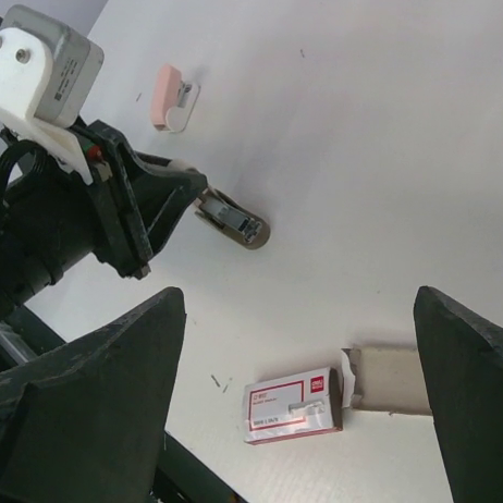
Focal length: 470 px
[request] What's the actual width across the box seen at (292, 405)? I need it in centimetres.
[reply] 3.7 cm
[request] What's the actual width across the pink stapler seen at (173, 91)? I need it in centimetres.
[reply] 4.1 cm
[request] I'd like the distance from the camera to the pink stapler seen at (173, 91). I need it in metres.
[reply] 0.484 m
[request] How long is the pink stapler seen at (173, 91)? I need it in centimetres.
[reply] 6.3 cm
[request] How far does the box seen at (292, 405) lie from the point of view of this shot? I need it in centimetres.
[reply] 29.9 cm
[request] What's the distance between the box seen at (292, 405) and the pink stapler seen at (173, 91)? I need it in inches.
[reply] 13.5 in
